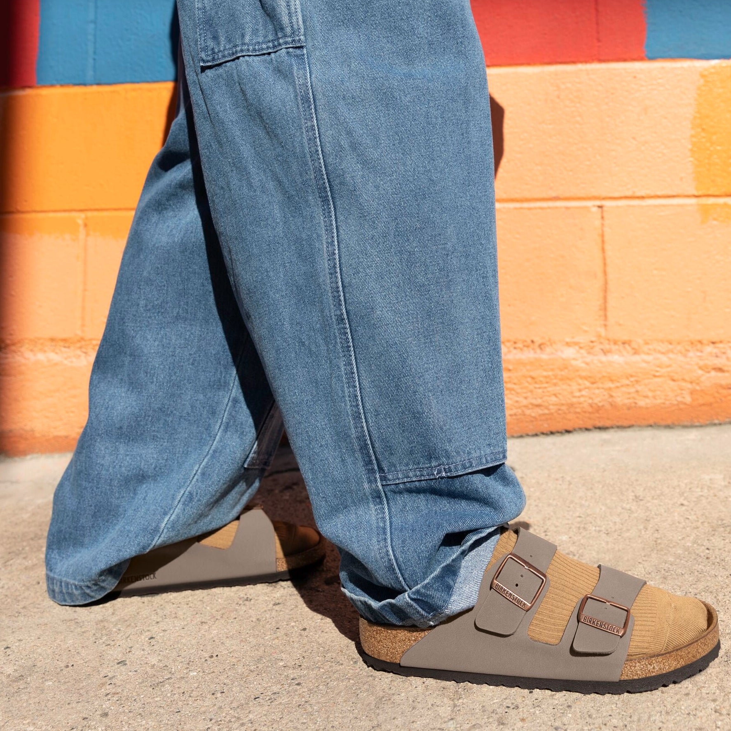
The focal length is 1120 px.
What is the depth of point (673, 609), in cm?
84.4
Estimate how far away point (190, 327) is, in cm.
95.3
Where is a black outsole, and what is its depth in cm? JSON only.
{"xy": [555, 682], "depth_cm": 82.1}
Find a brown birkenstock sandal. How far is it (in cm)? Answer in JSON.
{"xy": [554, 629], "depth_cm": 82.6}
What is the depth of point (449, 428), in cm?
79.5
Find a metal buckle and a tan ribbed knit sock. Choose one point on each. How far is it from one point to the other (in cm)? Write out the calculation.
Metal buckle: pixel (509, 591), depth ≈ 82.9 cm
Tan ribbed knit sock: pixel (645, 611), depth ≈ 83.7 cm
Offset in the image plane ≈ 10.5 cm
Depth offset = 83.7 - 82.9 = 0.8 cm
Total distance = √(offset in the image plane² + depth offset²) = √(10.5² + 0.8²) = 10.5 cm
